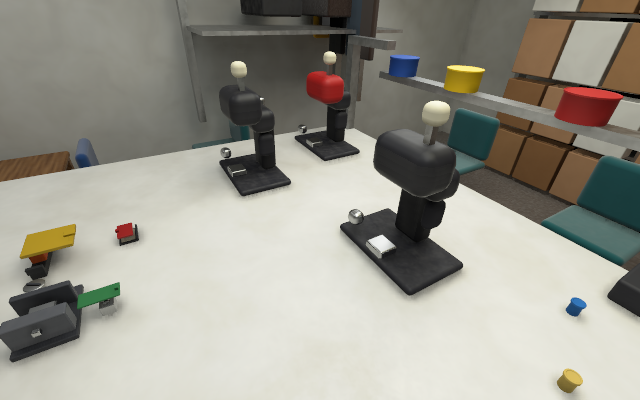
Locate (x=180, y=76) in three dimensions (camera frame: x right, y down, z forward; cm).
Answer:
(-135.2, -119.7, 294.7)

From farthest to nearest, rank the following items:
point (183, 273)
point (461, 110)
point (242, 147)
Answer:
point (461, 110) → point (242, 147) → point (183, 273)

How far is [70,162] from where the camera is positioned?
269.6cm

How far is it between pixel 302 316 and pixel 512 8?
4803 millimetres

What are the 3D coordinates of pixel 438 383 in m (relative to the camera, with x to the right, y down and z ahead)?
(0.371, 0.575, 0.952)

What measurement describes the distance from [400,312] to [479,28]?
15.612ft

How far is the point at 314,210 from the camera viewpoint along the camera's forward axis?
174.3 centimetres

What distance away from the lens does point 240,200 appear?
181.3 cm

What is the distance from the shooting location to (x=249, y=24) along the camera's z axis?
303.4 cm

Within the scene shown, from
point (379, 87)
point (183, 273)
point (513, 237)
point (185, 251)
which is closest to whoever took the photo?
point (183, 273)

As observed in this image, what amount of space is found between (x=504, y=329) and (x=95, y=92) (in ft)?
11.128

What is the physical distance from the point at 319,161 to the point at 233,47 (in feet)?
5.567

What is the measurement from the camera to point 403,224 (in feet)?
4.835

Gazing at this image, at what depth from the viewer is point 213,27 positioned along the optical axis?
8.221 feet

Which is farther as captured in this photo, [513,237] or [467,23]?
[467,23]

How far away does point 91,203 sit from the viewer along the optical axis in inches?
68.74

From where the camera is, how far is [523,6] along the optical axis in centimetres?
384.4

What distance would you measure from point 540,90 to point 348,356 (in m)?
3.671

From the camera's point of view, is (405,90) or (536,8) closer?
(536,8)

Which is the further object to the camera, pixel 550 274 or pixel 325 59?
pixel 325 59

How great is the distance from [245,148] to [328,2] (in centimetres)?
144.1

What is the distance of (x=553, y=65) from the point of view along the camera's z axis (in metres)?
3.155

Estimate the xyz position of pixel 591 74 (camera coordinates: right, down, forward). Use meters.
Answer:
(2.596, -1.200, 2.908)
